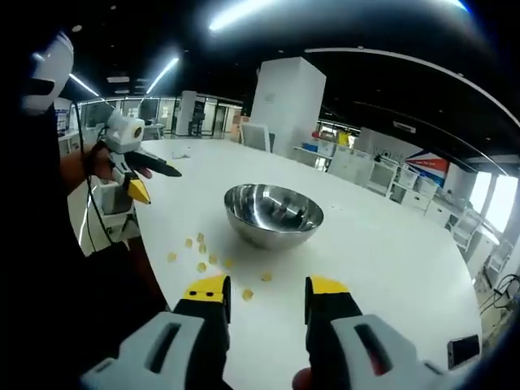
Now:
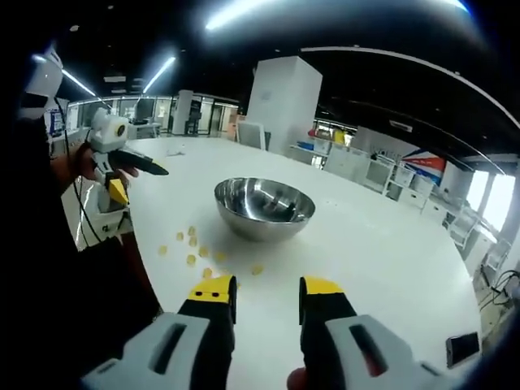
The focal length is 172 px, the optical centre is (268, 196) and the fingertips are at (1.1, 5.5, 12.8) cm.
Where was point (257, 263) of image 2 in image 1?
[266, 269]
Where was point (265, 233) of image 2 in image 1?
[274, 242]
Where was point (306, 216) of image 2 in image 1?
[315, 224]
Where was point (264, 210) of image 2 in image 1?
[273, 217]
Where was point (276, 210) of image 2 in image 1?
[285, 216]
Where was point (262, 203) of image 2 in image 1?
[270, 210]
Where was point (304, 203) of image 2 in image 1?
[312, 210]
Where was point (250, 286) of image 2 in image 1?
[260, 292]
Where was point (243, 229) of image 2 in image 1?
[252, 237]
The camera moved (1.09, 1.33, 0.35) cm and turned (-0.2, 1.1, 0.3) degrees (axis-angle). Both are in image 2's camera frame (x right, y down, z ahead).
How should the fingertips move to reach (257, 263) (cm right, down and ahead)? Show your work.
Match in image 1: (266, 269)
Lens distortion: small
With the camera's turn undone = (266, 269) rotated by (0.2, -1.1, -0.3) degrees = (263, 268)
Shift in x = 263 − 257 = 6 px, too small to triangulate
Estimated depth ≈ 27.7 cm
Right of the camera ≈ -1.8 cm
Down from the camera ≈ 11.5 cm
From the fingertips = (right, down, depth) − fingertips = (-1.8, 11.5, 27.7) − (1.1, 5.5, 12.8) = (-2.9, 6.0, 14.9) cm
Is that point where the fingertips would close? no
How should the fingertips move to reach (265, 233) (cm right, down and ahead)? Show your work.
Match in image 1: (274, 242)
Lens distortion: small
With the camera's turn undone = (274, 242) rotated by (0.2, -1.1, -0.3) degrees = (271, 241)
Shift in y = 241 − 233 = 8 px, too small to triangulate
Estimated depth ≈ 25.9 cm
Right of the camera ≈ -0.4 cm
Down from the camera ≈ 5.8 cm
From the fingertips = (right, down, depth) − fingertips = (-0.4, 5.8, 25.9) − (1.1, 5.5, 12.8) = (-1.5, 0.3, 13.1) cm
Is that point where the fingertips would close? no
